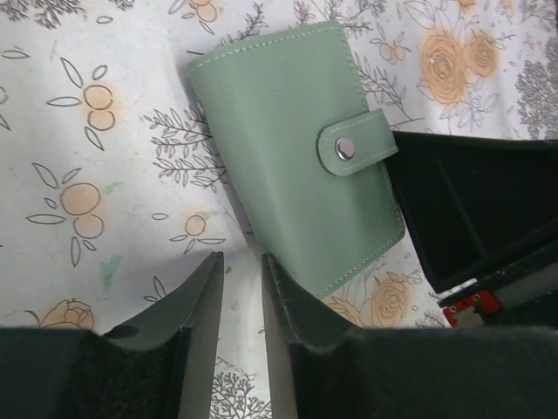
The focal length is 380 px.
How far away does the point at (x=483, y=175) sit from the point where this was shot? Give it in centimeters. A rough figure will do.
~14 centimeters
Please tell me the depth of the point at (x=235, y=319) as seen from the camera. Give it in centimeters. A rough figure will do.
~15 centimeters
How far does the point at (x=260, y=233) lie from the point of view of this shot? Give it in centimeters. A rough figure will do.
~15 centimeters
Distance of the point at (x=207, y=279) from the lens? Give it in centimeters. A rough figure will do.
~11 centimeters
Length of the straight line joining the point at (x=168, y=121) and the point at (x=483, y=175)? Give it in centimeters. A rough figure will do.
~12 centimeters
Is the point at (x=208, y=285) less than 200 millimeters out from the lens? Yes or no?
yes
